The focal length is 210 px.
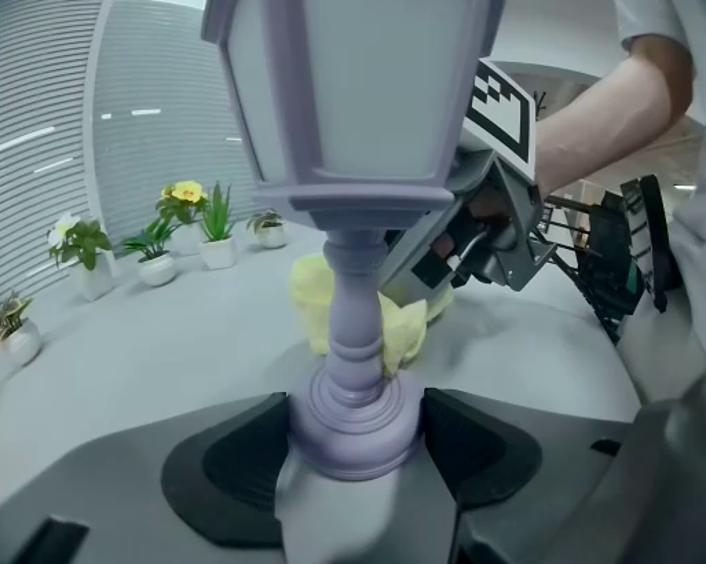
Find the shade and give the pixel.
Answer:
(358, 66)

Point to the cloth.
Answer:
(405,326)

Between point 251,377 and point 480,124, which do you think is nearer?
point 480,124

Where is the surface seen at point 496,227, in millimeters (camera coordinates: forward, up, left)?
(120, 37, -95)

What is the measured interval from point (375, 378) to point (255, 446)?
50mm

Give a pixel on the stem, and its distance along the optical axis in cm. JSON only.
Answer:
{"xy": [355, 307], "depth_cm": 6.3}

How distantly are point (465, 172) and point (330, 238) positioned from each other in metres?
0.082

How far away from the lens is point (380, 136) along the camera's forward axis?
31 mm

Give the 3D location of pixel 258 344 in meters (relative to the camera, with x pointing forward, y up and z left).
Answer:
(0.156, -0.050, 0.077)

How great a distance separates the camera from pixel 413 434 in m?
0.077

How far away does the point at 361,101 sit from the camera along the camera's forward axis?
27 mm

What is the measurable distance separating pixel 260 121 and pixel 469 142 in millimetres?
99

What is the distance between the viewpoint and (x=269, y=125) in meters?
0.031

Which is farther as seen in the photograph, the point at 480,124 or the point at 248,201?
the point at 248,201

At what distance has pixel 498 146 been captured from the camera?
77 millimetres

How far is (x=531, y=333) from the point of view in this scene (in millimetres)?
159

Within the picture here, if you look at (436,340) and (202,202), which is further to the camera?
(202,202)

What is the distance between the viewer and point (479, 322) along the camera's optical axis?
0.180 metres

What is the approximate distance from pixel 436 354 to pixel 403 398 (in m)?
0.073

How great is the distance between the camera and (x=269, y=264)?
12.70 inches
